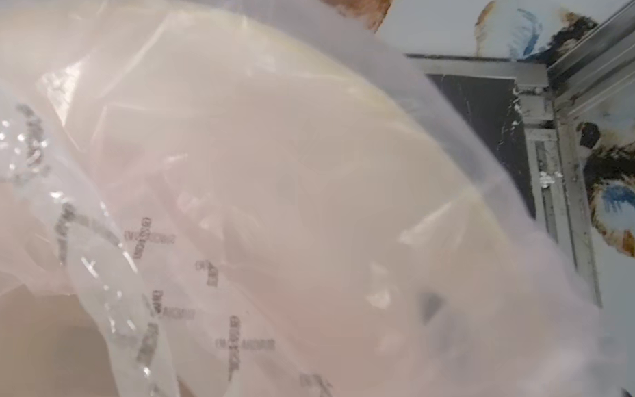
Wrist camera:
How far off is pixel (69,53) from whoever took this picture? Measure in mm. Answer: Around 103 mm.
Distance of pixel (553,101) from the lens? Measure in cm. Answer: It's roughly 48.6 cm from the lens.
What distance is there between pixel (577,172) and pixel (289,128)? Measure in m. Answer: approx 0.430 m
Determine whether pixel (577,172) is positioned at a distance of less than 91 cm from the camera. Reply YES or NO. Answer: YES
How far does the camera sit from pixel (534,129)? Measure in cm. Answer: Looks like 46.7 cm.
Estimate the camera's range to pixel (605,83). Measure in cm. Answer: 47.2 cm from the camera.
